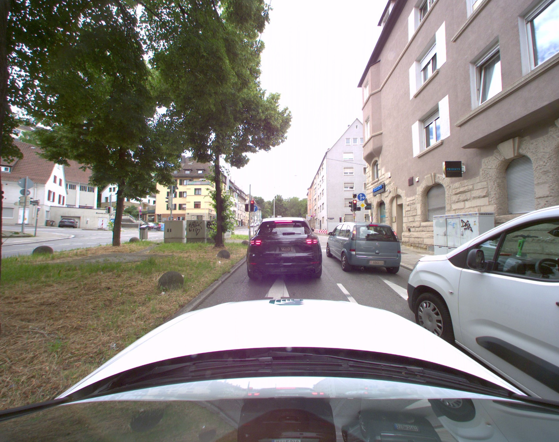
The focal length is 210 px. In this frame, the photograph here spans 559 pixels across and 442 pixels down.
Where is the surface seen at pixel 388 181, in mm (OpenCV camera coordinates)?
(7047, -2505, 13987)

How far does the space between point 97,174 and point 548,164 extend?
49.0ft

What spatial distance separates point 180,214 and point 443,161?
5222 cm

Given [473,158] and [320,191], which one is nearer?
[473,158]

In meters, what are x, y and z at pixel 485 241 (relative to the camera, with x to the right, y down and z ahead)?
(2.06, 0.21, 2.14)

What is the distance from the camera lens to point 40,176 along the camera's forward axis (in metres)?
31.6

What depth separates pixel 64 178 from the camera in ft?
123

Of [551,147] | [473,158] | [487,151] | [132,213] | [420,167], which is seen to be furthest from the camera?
[132,213]

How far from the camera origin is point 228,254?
796cm

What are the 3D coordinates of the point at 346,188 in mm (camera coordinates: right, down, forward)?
(12042, -5884, 39751)

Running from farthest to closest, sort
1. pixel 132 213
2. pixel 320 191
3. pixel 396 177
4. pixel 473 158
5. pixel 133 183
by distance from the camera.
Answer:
pixel 132 213 → pixel 320 191 → pixel 396 177 → pixel 133 183 → pixel 473 158

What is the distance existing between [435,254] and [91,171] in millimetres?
13330

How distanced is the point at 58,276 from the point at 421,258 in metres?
6.92

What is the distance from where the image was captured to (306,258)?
195 inches

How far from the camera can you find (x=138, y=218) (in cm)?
4332

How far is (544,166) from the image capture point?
5494 mm

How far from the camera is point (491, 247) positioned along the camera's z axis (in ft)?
6.61

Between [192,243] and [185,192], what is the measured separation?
4511 centimetres

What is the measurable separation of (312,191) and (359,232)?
55.1 meters

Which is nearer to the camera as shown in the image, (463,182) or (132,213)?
(463,182)

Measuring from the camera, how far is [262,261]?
16.5 ft

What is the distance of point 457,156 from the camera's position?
8366 mm
